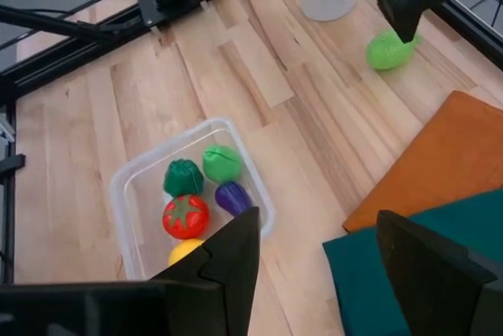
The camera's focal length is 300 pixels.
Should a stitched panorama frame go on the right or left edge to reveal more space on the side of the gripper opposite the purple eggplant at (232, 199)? Right.
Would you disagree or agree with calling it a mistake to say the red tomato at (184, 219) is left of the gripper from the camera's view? Disagree.
